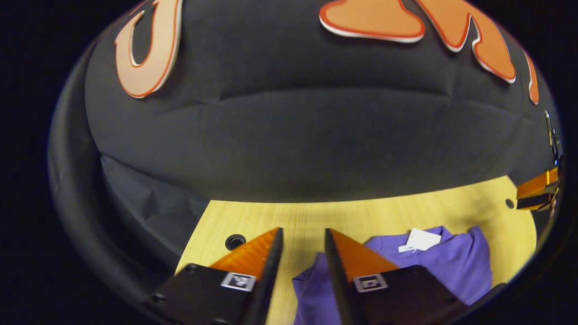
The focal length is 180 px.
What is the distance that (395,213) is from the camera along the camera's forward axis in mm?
344

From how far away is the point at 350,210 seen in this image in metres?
0.391

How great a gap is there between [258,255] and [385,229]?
33.6 cm

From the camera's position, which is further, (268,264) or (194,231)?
(194,231)

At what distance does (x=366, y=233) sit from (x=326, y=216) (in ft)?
0.363

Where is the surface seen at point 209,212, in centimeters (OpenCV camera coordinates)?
(-23.4, 16.5, 44.8)

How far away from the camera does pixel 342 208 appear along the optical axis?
0.404 m

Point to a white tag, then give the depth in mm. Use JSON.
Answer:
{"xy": [423, 238], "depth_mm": 245}

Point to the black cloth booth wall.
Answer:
(305,127)

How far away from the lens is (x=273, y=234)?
5.38 inches

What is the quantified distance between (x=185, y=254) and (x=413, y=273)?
0.507m

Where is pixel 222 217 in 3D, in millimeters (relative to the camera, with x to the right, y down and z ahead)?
(-186, 171, 433)

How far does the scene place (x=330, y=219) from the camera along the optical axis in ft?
1.270

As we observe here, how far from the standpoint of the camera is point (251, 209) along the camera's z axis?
1.462ft

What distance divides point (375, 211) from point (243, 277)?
0.382m

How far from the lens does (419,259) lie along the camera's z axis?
0.216m

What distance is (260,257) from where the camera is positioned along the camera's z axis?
101 millimetres

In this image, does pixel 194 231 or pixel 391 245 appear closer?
pixel 391 245

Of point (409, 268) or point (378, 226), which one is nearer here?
point (409, 268)
